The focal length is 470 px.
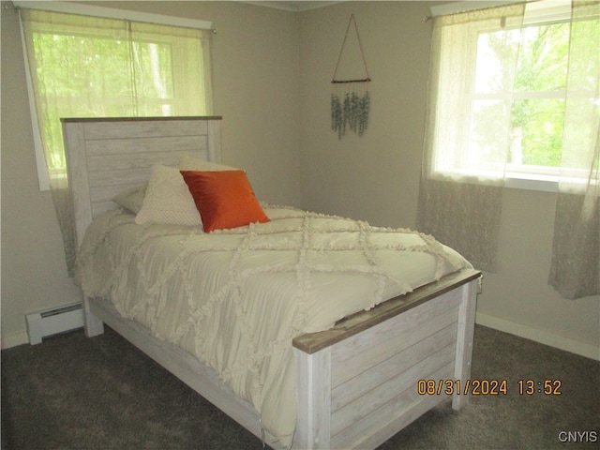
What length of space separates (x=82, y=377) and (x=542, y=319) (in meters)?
2.71

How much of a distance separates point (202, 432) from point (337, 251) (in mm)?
1002

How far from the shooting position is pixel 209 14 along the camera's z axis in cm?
353

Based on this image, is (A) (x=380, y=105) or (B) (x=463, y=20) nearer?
(B) (x=463, y=20)

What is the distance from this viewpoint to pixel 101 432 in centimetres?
210

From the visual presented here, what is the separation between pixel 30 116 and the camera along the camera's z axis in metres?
2.82

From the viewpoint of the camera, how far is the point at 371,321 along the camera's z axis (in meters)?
1.69

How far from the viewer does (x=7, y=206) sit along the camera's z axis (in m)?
2.82

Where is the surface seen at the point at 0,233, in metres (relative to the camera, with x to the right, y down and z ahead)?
(-1.77, 0.05, 2.79)

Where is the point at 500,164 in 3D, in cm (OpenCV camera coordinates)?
(126, -38, 297)

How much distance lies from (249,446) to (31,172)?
6.86 ft

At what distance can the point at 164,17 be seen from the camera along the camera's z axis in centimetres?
323

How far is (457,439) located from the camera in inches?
80.7

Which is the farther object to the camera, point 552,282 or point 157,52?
point 157,52

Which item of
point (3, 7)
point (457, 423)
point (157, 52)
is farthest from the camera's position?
point (157, 52)

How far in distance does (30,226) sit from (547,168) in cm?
323

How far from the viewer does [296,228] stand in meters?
2.54

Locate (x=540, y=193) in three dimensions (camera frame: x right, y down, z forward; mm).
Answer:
(1441, -188, 2826)

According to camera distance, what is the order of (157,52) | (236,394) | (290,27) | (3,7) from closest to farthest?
(236,394) → (3,7) → (157,52) → (290,27)

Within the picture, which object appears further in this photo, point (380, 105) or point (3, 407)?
point (380, 105)

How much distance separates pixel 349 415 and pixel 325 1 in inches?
129

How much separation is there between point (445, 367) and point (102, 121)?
2390mm

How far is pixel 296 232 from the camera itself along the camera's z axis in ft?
8.11
